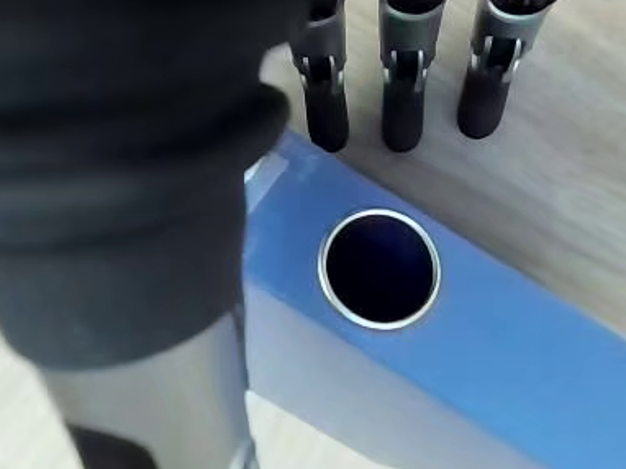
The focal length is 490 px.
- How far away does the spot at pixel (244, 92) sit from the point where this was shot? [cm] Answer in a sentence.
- In this image, the depth of the spot at pixel (244, 92) is roughly 4.6 cm.
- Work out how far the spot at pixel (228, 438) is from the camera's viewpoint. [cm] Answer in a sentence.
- In this image, the depth of the spot at pixel (228, 438) is roughly 6.6 cm.
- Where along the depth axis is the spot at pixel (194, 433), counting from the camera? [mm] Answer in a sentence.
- The depth of the spot at pixel (194, 433) is 62 mm.
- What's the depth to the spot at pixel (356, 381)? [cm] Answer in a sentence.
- The distance between the lens and the spot at pixel (356, 381) is 12.0 cm.
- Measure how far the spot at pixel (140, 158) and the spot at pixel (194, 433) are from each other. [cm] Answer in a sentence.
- The distance from the spot at pixel (140, 158) to the spot at pixel (194, 433) is 3.6 cm.
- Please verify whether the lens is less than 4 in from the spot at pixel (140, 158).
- Yep.
